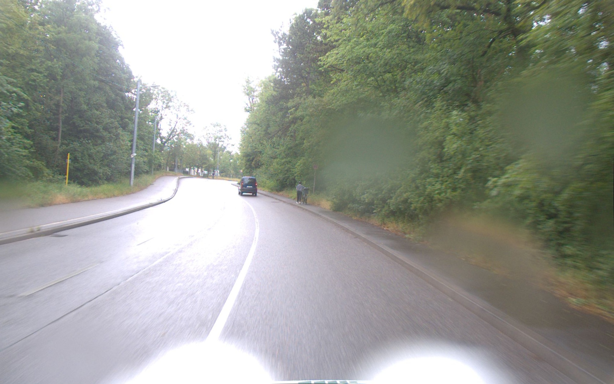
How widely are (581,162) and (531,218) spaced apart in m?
3.98

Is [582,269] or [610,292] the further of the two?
[582,269]

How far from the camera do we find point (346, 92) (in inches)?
983

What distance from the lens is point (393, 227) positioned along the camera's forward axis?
1775 cm

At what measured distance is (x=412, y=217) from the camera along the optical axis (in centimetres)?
1879

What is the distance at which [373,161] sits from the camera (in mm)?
20553

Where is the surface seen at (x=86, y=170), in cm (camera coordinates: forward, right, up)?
(3753, -1642, 126)

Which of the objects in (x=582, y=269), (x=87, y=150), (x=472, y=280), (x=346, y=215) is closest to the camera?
(x=582, y=269)

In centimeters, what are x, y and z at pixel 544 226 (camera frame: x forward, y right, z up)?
(965, 434, -67)

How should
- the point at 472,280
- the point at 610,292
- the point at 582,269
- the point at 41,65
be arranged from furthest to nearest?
the point at 41,65
the point at 472,280
the point at 582,269
the point at 610,292

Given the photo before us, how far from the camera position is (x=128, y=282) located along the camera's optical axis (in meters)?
8.32

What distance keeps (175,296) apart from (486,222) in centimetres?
617

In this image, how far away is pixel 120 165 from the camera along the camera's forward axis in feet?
141

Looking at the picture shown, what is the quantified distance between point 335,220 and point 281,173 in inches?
1149

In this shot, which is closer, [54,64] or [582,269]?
[582,269]

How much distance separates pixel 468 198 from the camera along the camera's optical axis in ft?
41.2

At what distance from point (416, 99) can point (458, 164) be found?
3711 mm

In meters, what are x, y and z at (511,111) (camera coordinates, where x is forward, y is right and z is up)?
(13.11, 5.07, 1.86)

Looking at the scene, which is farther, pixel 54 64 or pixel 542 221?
pixel 54 64

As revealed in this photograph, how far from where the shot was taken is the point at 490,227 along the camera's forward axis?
10.2m

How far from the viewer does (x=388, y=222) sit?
1879 cm

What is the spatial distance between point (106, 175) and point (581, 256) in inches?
1459

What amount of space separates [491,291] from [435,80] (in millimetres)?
10551
